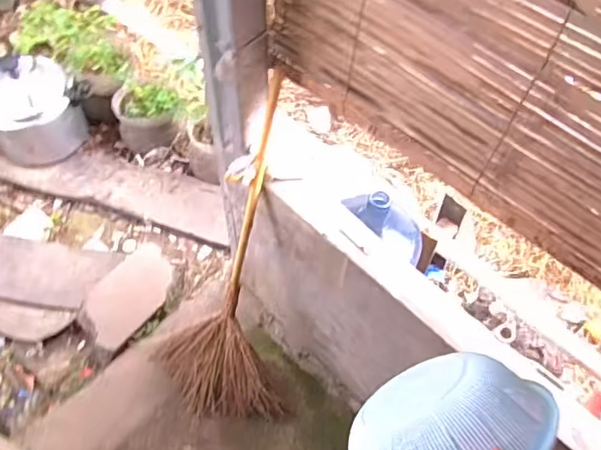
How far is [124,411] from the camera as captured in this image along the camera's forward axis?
1449mm

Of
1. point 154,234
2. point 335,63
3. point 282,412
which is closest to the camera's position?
point 335,63

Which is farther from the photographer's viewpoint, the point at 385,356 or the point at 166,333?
the point at 166,333

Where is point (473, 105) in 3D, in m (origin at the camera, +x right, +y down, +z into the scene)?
(0.239, -0.166, 0.751)

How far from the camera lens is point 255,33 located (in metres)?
0.89

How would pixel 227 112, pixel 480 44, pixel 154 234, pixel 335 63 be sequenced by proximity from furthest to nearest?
pixel 154 234
pixel 227 112
pixel 335 63
pixel 480 44

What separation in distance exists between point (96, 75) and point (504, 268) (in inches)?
65.95

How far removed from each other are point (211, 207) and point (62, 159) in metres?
0.64

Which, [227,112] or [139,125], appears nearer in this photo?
[227,112]

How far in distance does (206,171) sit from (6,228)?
723 mm

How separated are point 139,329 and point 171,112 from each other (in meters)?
0.84

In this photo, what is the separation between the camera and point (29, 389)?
1577 millimetres

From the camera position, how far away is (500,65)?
2.242ft

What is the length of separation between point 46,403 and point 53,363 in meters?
0.11

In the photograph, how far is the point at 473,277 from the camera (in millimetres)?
1742

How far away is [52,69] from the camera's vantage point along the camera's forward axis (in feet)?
6.48

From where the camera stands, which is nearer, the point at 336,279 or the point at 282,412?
the point at 336,279

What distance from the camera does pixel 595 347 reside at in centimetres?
161.3

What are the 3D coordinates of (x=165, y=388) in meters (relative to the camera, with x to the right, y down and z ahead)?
(-0.362, 0.438, 1.452)

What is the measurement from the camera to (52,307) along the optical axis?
1.75 meters

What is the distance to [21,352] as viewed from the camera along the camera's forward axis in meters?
1.65

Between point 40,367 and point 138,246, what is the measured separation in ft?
1.57

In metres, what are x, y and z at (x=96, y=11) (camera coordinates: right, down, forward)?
(-0.749, -0.783, 1.993)
